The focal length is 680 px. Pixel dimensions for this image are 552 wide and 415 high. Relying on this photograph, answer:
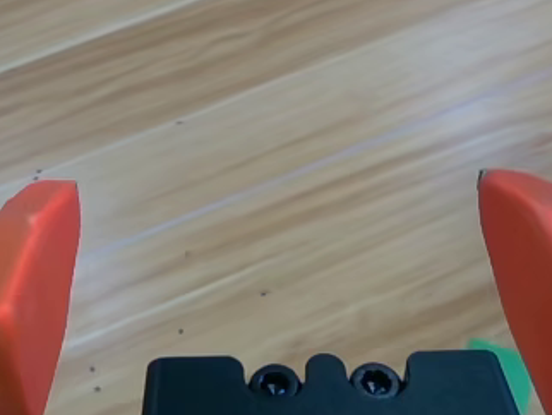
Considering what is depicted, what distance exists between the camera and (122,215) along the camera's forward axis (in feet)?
1.835

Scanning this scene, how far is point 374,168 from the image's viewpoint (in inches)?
22.14

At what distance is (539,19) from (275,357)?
40.0 centimetres

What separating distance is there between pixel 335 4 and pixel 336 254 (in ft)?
0.912

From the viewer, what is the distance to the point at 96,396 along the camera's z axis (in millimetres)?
482

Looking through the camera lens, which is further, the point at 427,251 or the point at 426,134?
the point at 426,134

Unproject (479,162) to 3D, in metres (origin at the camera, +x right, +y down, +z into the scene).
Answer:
(0.164, -0.038, 0.557)

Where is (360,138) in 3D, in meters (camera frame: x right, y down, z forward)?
(0.072, -0.060, 0.579)

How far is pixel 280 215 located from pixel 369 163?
0.087 m

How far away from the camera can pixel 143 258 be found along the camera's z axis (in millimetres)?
538

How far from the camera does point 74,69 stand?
2.141 feet

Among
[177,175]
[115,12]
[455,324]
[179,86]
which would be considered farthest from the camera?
[115,12]

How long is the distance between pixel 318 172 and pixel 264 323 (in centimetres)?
13.8

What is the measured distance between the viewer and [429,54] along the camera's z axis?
2.039 feet

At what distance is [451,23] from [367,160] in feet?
0.583

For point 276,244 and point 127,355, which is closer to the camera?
point 127,355

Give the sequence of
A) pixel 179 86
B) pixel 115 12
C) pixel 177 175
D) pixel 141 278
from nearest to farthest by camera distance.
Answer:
pixel 141 278
pixel 177 175
pixel 179 86
pixel 115 12

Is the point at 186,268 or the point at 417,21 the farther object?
the point at 417,21

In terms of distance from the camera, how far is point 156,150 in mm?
591

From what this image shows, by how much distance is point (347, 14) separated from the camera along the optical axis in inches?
25.84

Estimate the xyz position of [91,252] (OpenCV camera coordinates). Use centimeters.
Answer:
(-14.9, 3.7, 54.3)

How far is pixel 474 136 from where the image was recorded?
570mm

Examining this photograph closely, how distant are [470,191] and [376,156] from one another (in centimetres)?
8.0
